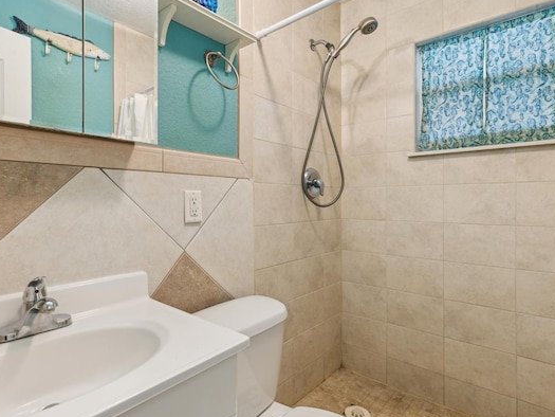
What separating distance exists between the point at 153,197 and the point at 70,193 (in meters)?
0.25

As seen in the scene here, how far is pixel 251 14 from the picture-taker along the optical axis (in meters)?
1.42

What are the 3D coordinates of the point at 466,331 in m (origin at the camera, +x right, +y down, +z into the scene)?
(1.00, 0.65, 1.65)

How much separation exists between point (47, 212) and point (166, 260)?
0.40m

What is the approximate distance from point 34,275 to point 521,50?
2191mm

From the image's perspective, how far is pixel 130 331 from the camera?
81cm

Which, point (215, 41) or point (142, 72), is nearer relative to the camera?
point (142, 72)

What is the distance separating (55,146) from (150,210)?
328 mm

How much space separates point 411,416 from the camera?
5.42 feet

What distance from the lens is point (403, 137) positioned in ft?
5.97

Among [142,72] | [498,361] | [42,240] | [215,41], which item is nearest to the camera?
[42,240]

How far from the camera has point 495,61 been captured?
1.59m

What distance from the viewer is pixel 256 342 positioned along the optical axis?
109 cm

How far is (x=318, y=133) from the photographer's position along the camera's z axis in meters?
1.88

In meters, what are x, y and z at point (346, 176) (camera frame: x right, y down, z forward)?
(0.45, -0.21, 2.05)

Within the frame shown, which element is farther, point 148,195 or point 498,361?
point 498,361

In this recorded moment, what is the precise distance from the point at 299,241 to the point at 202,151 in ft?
2.53

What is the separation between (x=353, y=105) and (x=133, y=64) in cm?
142

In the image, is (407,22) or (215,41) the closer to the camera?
(215,41)

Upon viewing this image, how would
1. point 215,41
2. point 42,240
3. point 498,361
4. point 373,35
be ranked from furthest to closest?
point 373,35
point 498,361
point 215,41
point 42,240

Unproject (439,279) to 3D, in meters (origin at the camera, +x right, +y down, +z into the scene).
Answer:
(0.89, 0.39, 1.73)

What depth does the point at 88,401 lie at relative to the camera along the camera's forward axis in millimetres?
488

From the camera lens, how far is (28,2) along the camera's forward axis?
79cm
